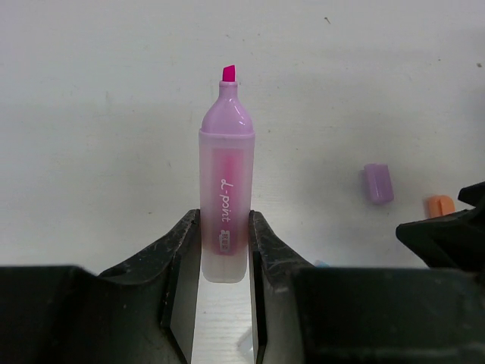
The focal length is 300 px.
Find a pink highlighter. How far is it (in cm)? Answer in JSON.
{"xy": [226, 134], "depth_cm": 12.1}
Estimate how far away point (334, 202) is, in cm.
31.9
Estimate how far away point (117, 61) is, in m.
0.316
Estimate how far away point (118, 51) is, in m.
0.318
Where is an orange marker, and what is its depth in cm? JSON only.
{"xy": [440, 205], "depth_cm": 31.6}
